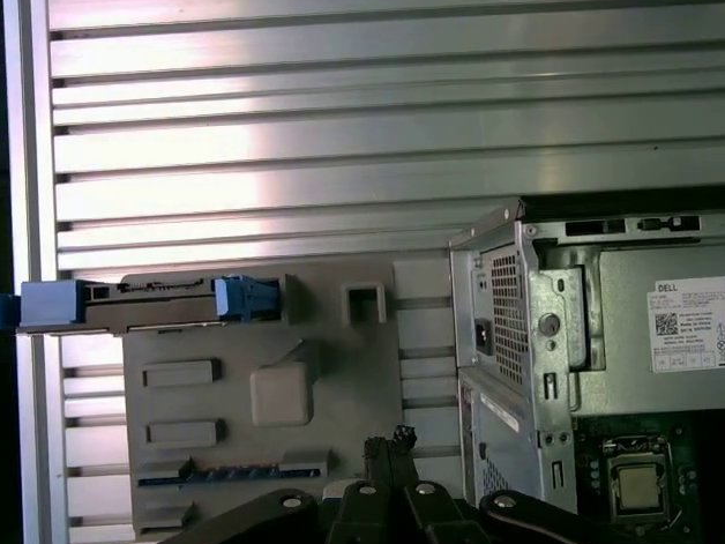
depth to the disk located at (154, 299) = 21.3 centimeters
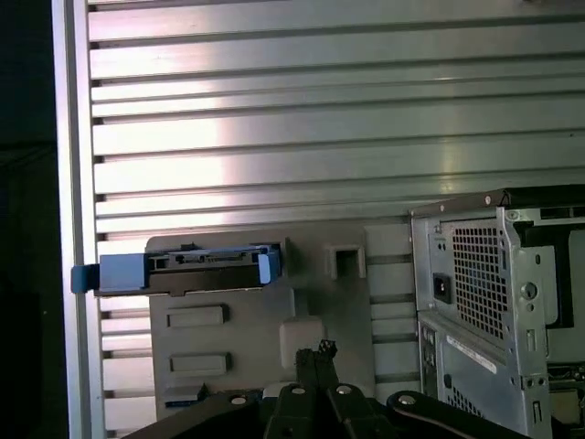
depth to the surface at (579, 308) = 20.7 centimeters
